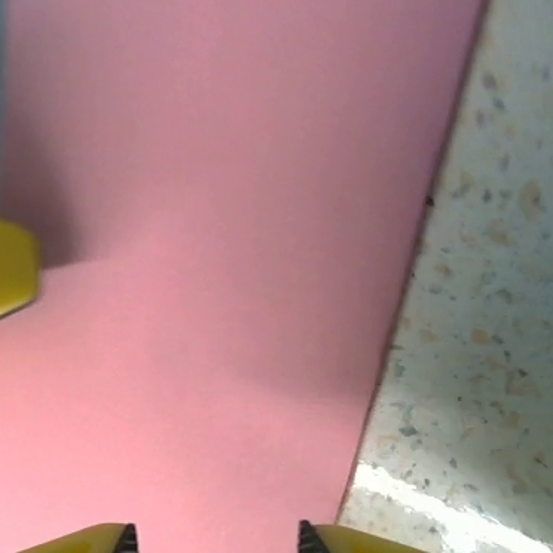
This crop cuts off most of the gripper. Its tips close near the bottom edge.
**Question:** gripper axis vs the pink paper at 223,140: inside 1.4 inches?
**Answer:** No

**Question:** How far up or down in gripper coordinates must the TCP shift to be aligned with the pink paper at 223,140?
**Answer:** Up: 2.1 inches

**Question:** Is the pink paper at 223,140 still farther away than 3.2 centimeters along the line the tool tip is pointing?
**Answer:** Yes

